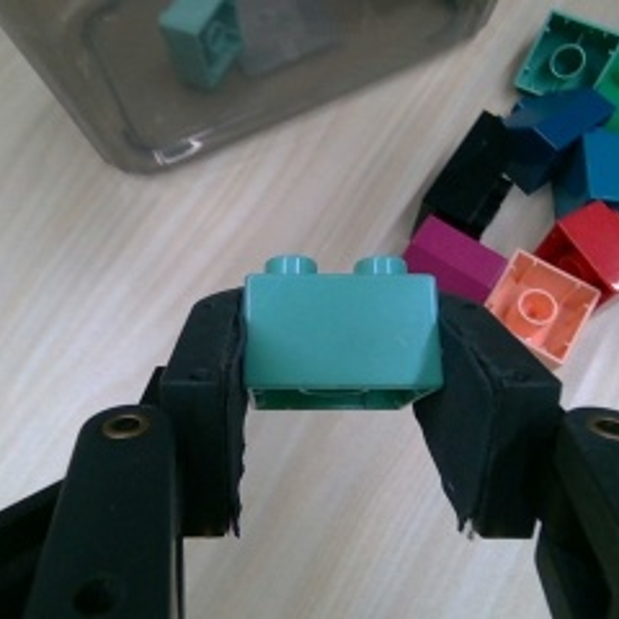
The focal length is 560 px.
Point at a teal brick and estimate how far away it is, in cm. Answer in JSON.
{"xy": [339, 339], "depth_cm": 9.5}
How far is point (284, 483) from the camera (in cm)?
20.1
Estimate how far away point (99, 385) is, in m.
0.218
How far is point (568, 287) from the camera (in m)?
0.196
